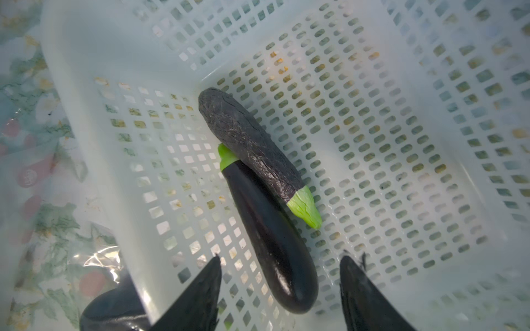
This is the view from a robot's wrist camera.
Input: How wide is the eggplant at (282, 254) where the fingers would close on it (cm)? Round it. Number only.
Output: 4
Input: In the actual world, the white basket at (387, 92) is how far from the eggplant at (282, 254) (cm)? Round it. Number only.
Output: 17
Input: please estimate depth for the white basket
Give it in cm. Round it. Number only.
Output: 18
